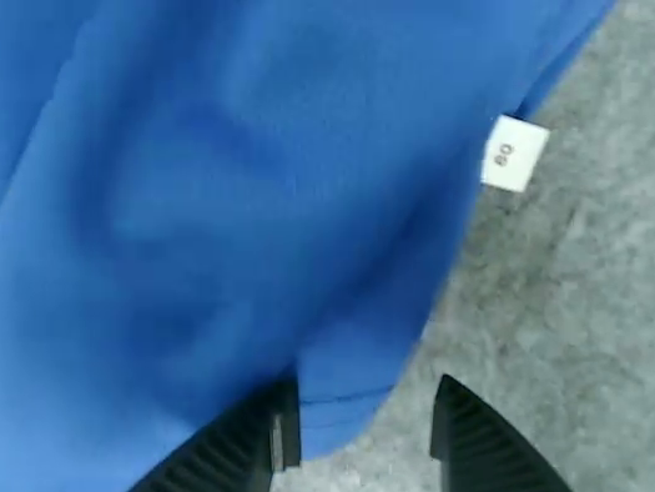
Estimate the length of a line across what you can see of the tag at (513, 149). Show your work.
Actual size ≈ 1.6 cm
Edges: (499, 187), (524, 122)
Size in the image = √((524 − 499)² + (187 − 122)²) = 70 px
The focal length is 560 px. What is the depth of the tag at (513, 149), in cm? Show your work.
Distance from the camera = focal length × actual size / size in the image = 560 × 1.6 / 70 = 12.8 cm
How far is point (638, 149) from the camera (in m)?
0.137
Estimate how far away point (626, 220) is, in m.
0.143
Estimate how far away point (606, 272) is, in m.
0.148
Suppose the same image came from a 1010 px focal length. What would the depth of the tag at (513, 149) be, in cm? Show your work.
Distance from the camera = focal length × actual size / size in the image = 1010 × 1.6 / 70 = 23.1 cm
